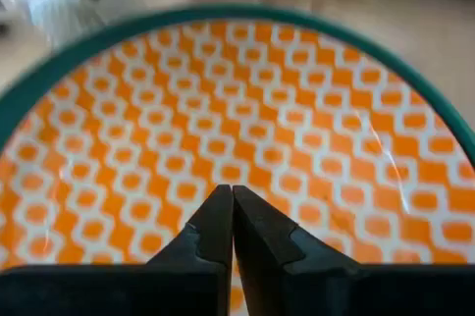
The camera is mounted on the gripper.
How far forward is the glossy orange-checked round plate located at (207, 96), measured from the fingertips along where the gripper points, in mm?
87 mm.
